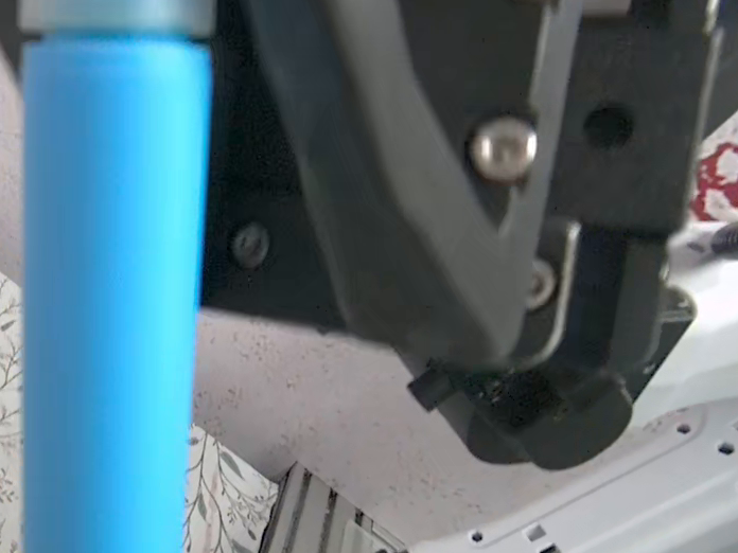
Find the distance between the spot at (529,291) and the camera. Roughly 12 centimetres.
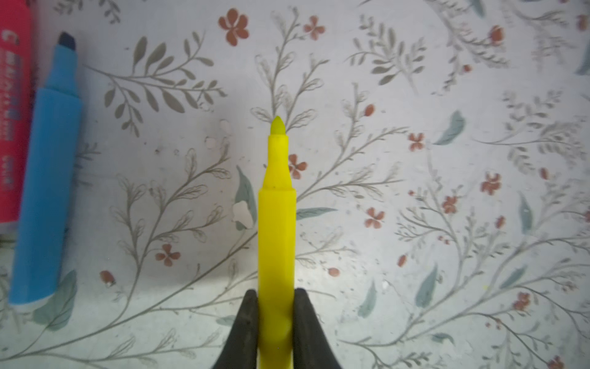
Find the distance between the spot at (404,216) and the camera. Roughly 14 centimetres.
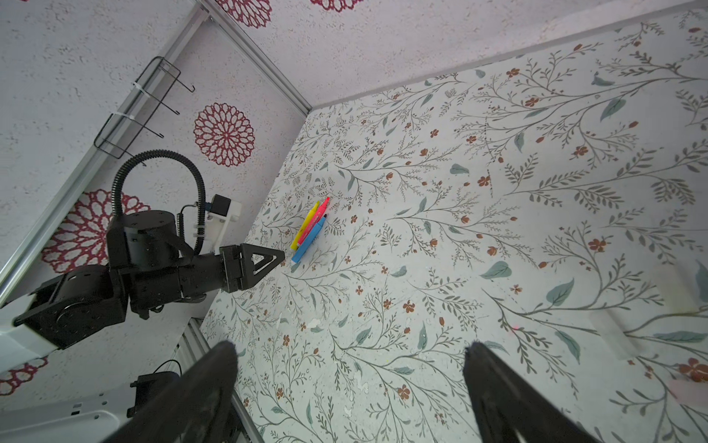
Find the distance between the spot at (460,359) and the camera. Roughly 29 centimetres.
